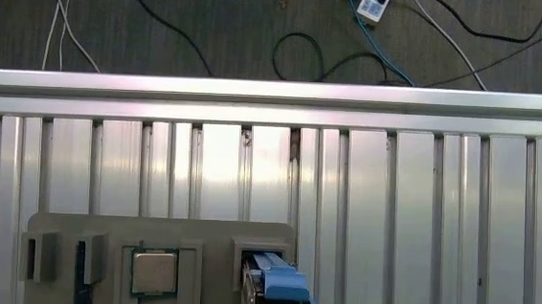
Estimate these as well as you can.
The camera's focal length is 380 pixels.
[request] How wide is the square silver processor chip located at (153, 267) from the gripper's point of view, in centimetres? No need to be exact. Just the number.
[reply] 3
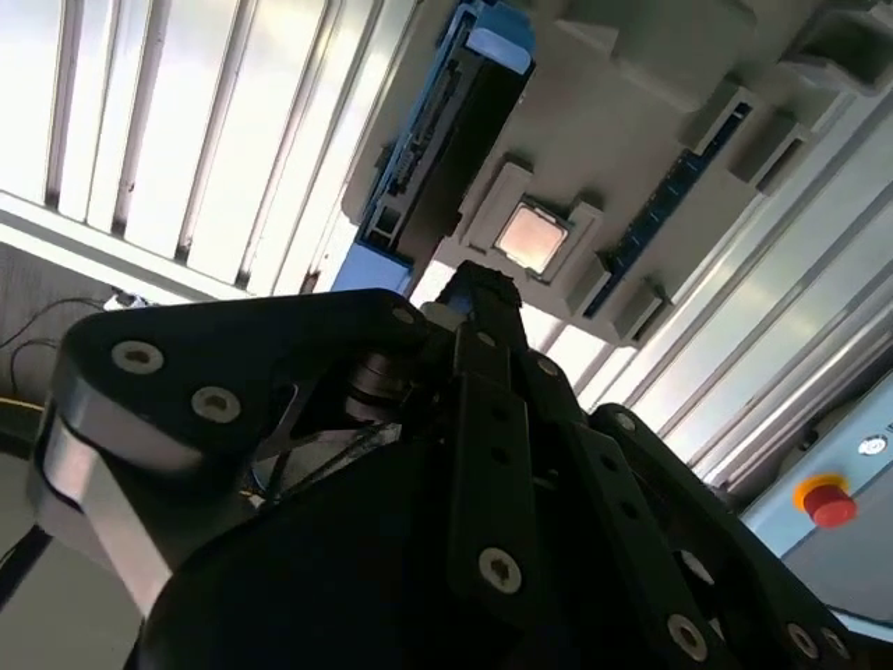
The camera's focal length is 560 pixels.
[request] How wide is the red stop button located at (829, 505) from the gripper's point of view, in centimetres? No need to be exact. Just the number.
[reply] 3
